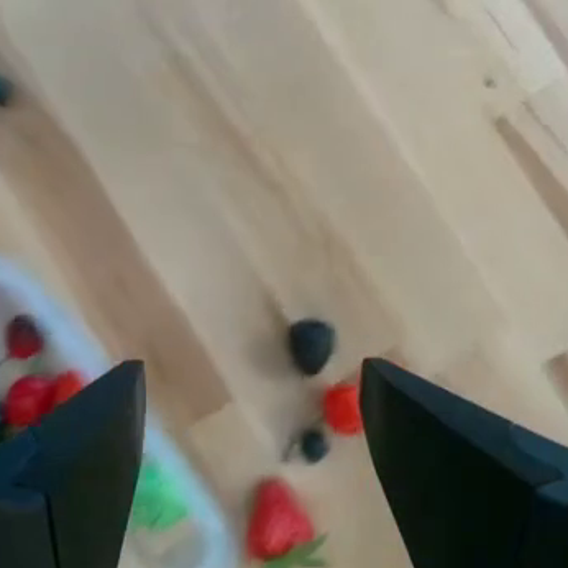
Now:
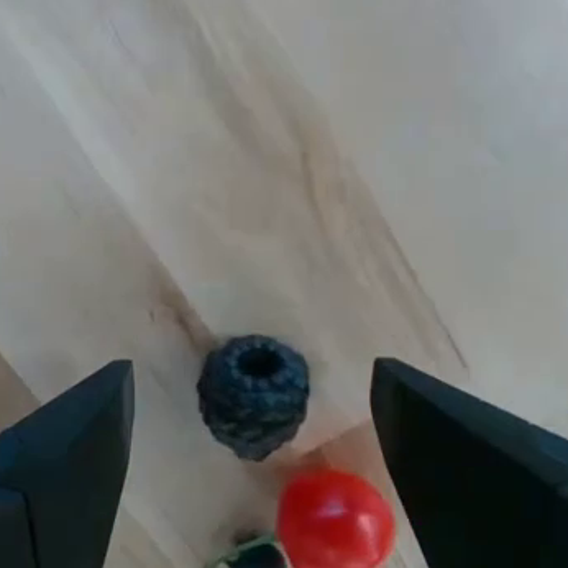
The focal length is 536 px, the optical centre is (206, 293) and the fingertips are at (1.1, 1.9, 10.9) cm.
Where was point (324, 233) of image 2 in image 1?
[333, 270]
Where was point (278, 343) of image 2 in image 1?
[320, 320]
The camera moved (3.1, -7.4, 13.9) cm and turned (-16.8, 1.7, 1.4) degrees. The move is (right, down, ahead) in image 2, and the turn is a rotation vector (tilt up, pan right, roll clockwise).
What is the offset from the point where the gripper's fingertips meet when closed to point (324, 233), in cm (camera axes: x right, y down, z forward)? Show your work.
Same point in image 1: (333, 270)
Lens distortion: small
Without the rotation = (333, 270) rotated by (16.8, -1.7, -1.4) degrees = (321, 103)
Parallax in y = 103 - 233 = -130 px
Pixels from centre = 103 - 293 = -190 px
Depth = (focal length * move down - pixels from centre * move ahead) / parallax = (536 * (-7.4) - (-190) * 13.9) / (-130) = (-3966.4 - (-2641)) / (-130) = -1325.4 / (-130) = 10.2 cm
Right of the camera = (x - centre x) * depth / focal length = (324 - 206) * 10.2 / 536 = 2.2 cm
Down from the camera = (y - centre y) * depth / focal length = (233 - 293) * 10.2 / 536 = -1.1 cm
From the fingertips = (right, down, depth) - fingertips = (2.2, -1.1, 10.2) - (1.1, 1.9, 10.9) = (1.1, -3.0, -0.7) cm
Between the fingers? no
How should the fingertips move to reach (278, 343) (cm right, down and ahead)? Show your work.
Same point in image 1: (320, 320)
Lens distortion: small
Without the rotation = (320, 320) rotated by (16.8, -1.7, -1.4) degrees = (305, 158)
Parallax in y = 158 - 343 = -185 px
Pixels from centre = 158 - 293 = -135 px
Depth = (focal length * move down - pixels from centre * move ahead) / parallax = (536 * (-7.4) - (-135) * 13.9) / (-185) = (-3966.4 - (-1876.5)) / (-185) = -2089.9 / (-185) = 11.3 cm
Right of the camera = (x - centre x) * depth / focal length = (278 - 206) * 11.3 / 536 = 1.5 cm
Down from the camera = (y - centre y) * depth / focal length = (343 - 293) * 11.3 / 536 = 1.1 cm
From the fingertips = (right, down, depth) - fingertips = (1.5, 1.1, 11.3) - (1.1, 1.9, 10.9) = (0.4, -0.8, 0.4) cm
Between the fingers? maybe
